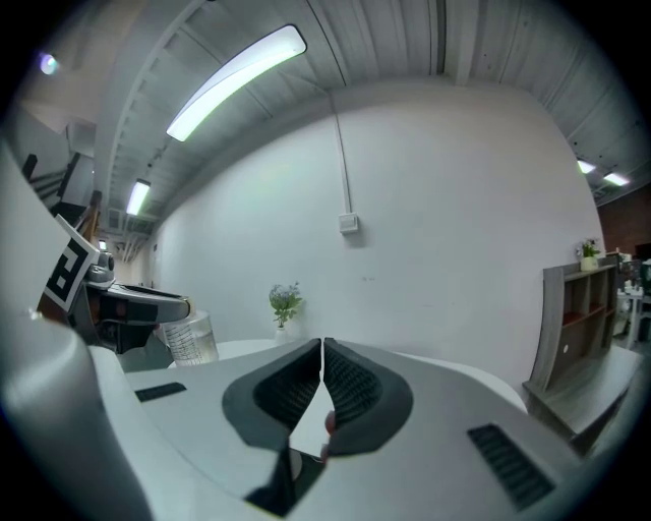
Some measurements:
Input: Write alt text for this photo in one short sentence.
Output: Wide-angle view from a gripper facing a white table with a small potted plant against a plain wall, with a shelf unit to the right.
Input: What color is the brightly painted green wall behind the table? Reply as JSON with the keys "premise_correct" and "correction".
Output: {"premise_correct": false, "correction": "The wall behind the table is white, not green."}
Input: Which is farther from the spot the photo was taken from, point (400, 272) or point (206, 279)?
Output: point (206, 279)
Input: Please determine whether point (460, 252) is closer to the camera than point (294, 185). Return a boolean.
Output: true
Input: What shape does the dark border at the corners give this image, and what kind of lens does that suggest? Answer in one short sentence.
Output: The dark corners give it a rounded frame, which suggests a fisheye or very wide-angle lens.
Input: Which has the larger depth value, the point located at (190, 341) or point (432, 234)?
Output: point (432, 234)
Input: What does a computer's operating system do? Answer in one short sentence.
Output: It manages the computer's hardware and lets other programs run on it.
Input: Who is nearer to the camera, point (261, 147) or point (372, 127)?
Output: point (372, 127)
